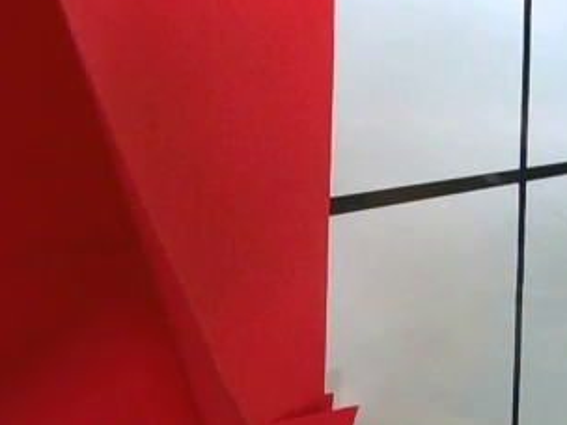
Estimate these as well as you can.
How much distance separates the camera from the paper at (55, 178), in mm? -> 116 millimetres
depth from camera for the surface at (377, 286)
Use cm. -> 17.4 centimetres
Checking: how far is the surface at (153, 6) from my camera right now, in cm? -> 12.4 centimetres
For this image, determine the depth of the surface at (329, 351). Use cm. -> 16.4 centimetres
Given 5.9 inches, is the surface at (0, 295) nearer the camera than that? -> yes
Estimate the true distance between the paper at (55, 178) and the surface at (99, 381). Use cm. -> 3.5 centimetres
